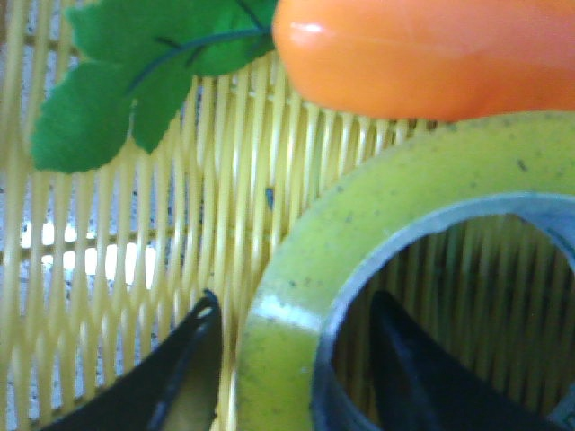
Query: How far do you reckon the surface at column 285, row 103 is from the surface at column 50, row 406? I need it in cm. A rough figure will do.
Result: 10 cm
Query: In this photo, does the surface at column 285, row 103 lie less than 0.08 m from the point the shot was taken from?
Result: No
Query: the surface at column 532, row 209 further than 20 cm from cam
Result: No
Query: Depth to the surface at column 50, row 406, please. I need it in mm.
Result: 108 mm
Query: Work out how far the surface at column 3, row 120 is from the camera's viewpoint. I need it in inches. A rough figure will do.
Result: 4 in
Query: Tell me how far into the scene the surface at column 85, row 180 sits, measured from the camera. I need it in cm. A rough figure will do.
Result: 11 cm
